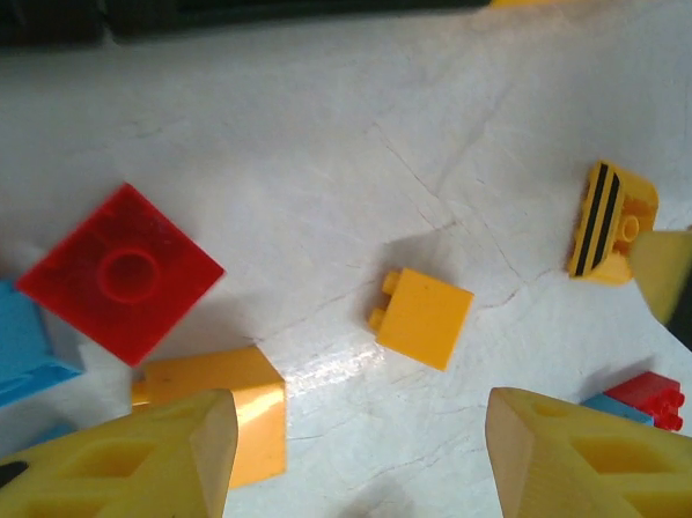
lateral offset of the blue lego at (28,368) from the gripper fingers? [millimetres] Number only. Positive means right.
-76
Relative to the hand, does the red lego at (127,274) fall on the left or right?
left
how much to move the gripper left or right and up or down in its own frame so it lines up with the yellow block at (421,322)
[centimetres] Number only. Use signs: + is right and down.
[2.4, 3.1]
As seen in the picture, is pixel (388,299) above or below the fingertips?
above
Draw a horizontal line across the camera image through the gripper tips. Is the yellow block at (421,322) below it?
no
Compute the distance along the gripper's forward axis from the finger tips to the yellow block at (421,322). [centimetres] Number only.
7.4
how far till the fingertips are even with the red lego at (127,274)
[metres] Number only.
0.026
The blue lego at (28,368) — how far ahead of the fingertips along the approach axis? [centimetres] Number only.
1.2
